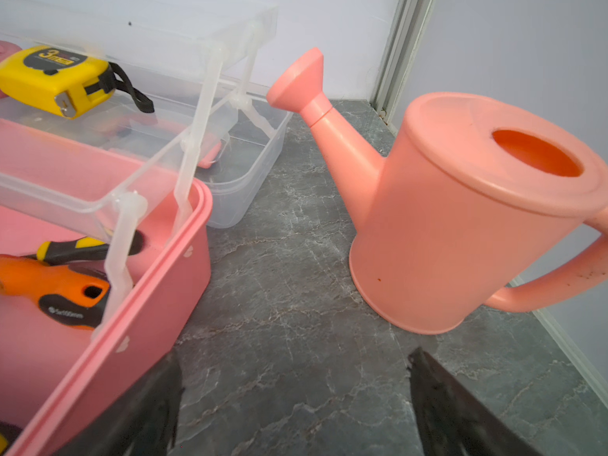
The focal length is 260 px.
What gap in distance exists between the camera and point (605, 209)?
11.7 centimetres

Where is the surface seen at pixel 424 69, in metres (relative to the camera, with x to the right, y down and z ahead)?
(0.182, -0.226, 0.404)

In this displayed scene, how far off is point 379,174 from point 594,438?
7.43 inches

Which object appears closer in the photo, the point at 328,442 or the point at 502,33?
the point at 328,442

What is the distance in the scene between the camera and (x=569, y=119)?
250mm

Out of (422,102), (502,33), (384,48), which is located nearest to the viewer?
(422,102)

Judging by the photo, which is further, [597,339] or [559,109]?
[559,109]

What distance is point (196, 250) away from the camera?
15.0cm

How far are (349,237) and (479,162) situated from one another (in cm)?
13.4

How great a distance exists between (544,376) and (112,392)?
250 mm

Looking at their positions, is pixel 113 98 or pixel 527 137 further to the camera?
pixel 113 98

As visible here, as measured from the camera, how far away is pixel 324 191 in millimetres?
280

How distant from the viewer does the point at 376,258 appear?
18.4cm

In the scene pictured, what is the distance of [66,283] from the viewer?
151 millimetres

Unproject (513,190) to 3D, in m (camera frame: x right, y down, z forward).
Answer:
(0.085, -0.014, 0.111)

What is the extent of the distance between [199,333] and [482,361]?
18.8cm

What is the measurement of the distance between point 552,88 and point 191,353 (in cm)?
38.3

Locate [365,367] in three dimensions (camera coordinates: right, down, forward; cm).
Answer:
(3.9, 8.2, 17.2)

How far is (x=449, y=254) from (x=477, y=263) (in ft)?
0.041

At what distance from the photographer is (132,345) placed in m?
0.115

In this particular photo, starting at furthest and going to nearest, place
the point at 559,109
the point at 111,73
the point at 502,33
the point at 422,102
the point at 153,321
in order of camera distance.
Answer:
1. the point at 502,33
2. the point at 559,109
3. the point at 111,73
4. the point at 422,102
5. the point at 153,321

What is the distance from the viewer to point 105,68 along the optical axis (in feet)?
0.594

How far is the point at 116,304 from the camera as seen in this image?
10.9 cm
